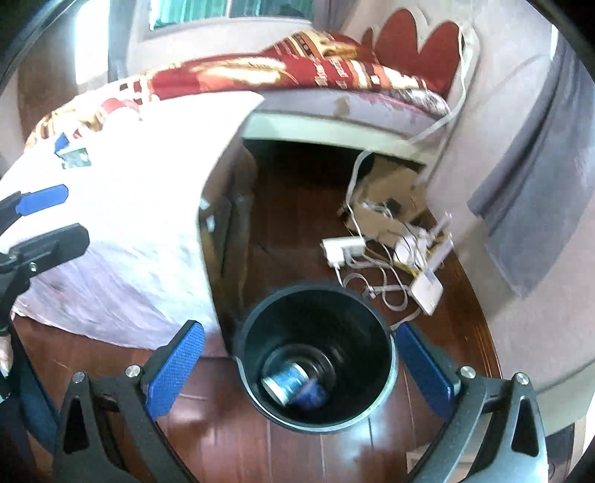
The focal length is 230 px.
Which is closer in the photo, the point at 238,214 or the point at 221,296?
the point at 221,296

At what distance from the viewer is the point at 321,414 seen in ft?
1.202

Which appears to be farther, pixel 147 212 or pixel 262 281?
pixel 262 281

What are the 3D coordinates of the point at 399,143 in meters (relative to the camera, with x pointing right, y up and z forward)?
(0.367, 0.418, 0.717)

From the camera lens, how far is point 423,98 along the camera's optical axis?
565 millimetres

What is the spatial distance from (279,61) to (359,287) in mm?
751

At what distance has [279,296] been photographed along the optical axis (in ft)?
1.162

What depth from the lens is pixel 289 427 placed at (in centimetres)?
22.6

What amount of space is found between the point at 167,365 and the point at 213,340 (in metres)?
0.354

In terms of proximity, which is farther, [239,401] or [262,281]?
[262,281]

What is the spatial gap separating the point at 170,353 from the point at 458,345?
2.597ft

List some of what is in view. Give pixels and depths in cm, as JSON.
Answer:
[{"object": "blue-patterned cup", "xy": [288, 383], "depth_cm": 42.1}, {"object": "bin", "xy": [387, 366], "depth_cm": 30.2}]

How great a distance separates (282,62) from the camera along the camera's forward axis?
0.504 m

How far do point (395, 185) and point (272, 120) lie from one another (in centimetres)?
56.6

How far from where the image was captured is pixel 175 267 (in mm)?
216

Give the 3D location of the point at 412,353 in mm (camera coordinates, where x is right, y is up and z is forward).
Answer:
(50, -44, 87)

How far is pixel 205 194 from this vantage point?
18.5 cm

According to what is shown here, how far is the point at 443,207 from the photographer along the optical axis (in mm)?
789
